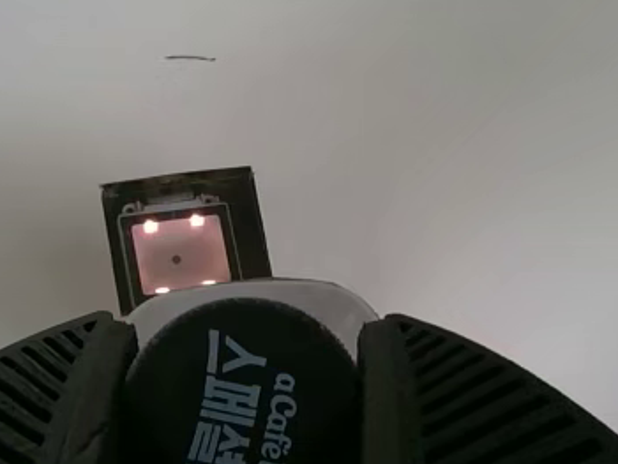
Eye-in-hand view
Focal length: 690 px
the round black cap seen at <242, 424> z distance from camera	10.4 centimetres
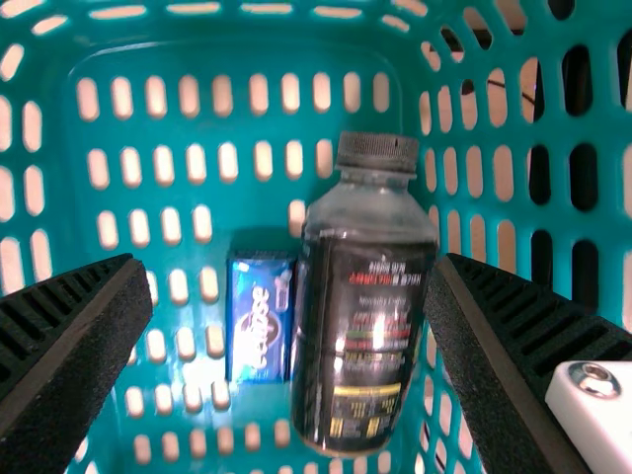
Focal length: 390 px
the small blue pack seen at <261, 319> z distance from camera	21.8 centimetres
